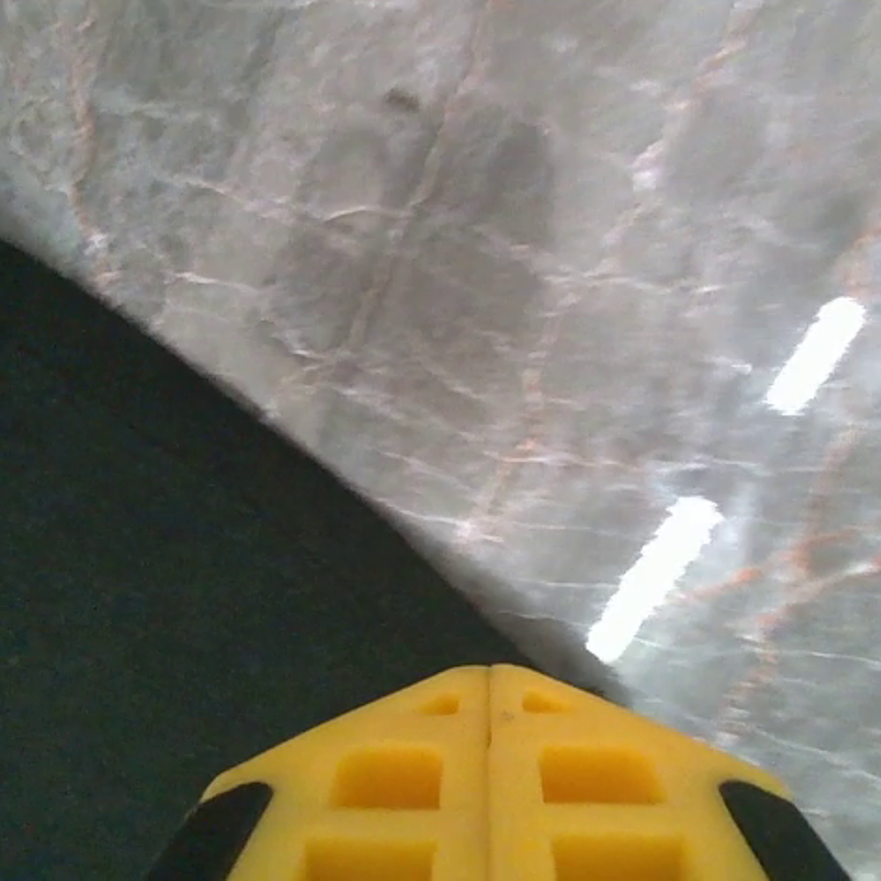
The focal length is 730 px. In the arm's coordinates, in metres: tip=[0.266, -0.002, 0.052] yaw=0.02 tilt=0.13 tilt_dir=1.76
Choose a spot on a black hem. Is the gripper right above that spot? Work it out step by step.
Black hem: pixel (56, 528)
Spot straight below the gripper: (499, 541)
Gap right in the image ≈ -0.079 m
Gap up in the image ≈ 0.005 m
Image right, in the arm's axes = (cos(yaw), sin(yaw)) = (cos(0.02), sin(0.02)) = (1.000, 0.020)
Image up, in the arm's axes = (-sin(yaw), cos(yaw)) = (-0.020, 1.000)
Move = gap right · image right + gap up · image up = -0.079 · (1.000, 0.020) + 0.005 · (-0.020, 1.000) = (-0.079, 0.003) m
Target = tip + move = (0.266, -0.002) + (-0.079, 0.003) = (0.187, 0.001) m
Distance to move = √((-0.079)² + 0.003²) = 0.079 m
Lined up (within 0.02 m)? 0.079 ≥ 0.02, so no
